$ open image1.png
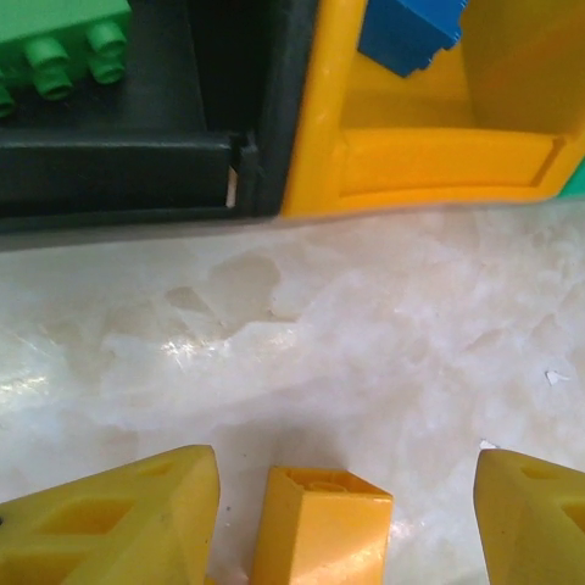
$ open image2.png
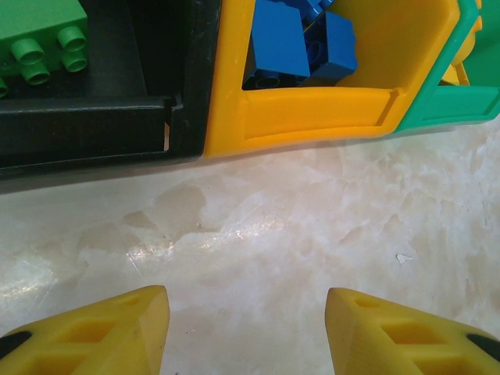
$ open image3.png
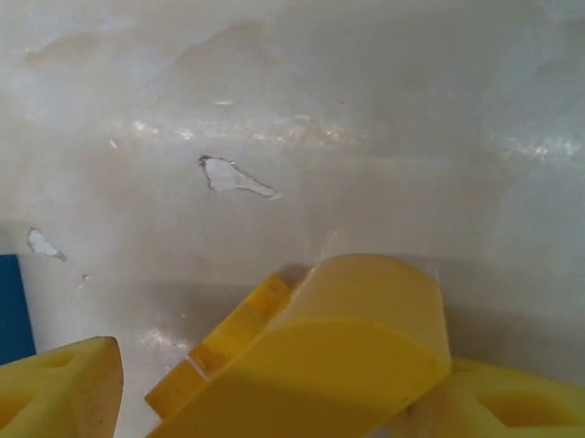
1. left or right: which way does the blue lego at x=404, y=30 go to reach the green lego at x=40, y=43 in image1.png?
Left
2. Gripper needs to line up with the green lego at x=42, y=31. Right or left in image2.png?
Left
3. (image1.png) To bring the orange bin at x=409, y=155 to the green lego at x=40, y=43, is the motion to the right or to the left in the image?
Left
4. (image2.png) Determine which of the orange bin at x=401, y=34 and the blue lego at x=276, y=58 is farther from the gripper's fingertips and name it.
The orange bin
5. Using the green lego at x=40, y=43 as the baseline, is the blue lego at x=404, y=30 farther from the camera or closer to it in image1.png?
Farther
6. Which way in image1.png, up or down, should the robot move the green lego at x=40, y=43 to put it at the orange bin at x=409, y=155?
Down
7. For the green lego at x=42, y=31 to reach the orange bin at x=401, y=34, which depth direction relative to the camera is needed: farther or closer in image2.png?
Farther
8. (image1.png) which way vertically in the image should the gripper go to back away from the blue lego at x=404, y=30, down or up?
Down
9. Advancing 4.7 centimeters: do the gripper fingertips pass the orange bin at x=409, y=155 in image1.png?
No
